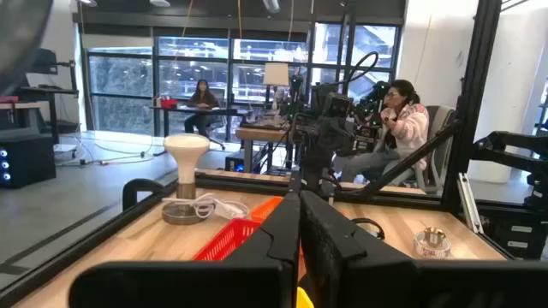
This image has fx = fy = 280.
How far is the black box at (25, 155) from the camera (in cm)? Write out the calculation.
Actual size: about 50.0 cm
Edge pixels: (23, 136), (28, 184)
Apparent size = sqrt((28 - 23)^2 + (184 - 136)^2) = 48 px
Depth = focal length * actual size / apparent size = 280 * 50.0 / 48 = 291.7 cm
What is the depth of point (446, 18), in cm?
337.5
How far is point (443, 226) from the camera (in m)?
0.63
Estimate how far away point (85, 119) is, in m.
4.33
